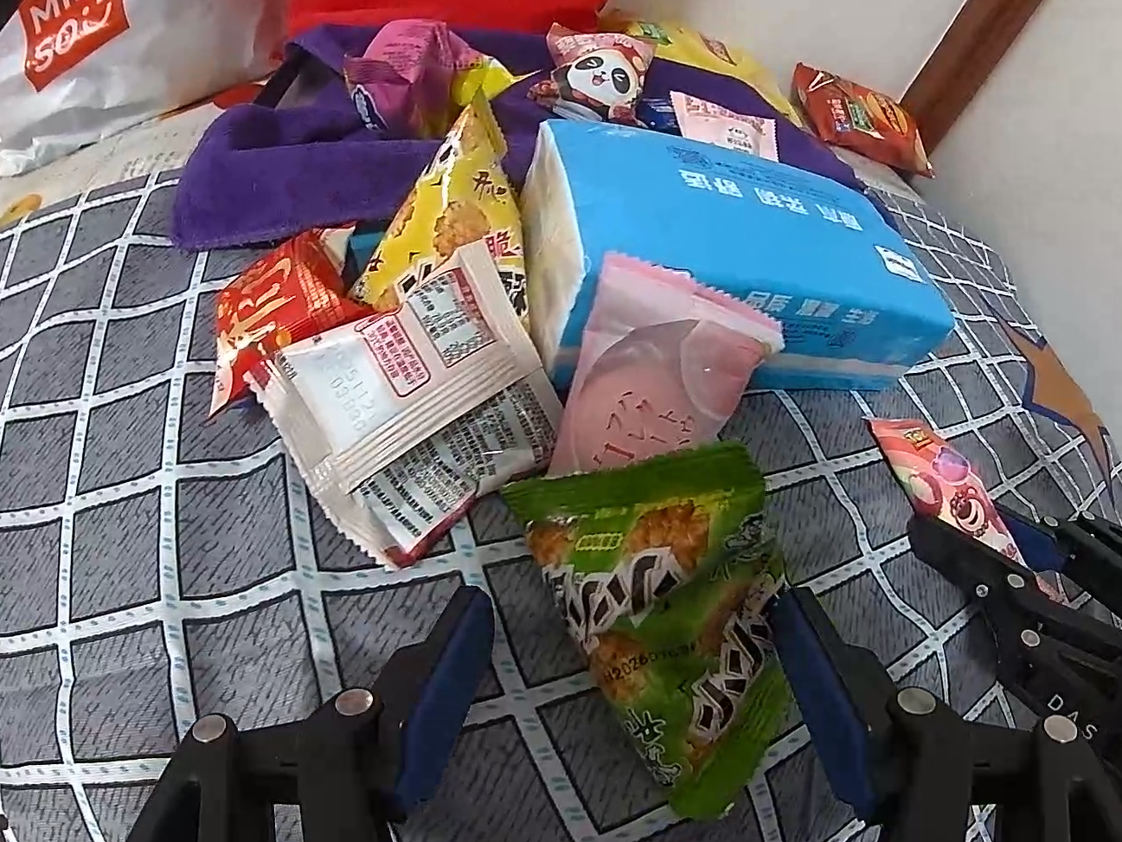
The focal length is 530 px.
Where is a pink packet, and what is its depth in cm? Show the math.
Pixel: (669, 348)
Edges: (577, 362), (736, 406)
Size in pixels = sqrt((736 - 577)^2 + (406 - 362)^2) = 165 px
Physical size: about 4.1 cm
Distance from the camera = focal length * physical size / size in pixels = 530 * 4.1 / 165 = 13.2 cm
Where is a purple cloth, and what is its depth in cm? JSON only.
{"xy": [266, 176], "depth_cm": 13.4}
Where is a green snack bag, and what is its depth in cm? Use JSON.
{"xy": [655, 555], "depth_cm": 10.3}
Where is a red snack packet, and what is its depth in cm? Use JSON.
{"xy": [848, 113], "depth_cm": 43.8}
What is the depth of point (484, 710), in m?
0.109
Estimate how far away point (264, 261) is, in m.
0.123
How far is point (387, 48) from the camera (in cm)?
16.5
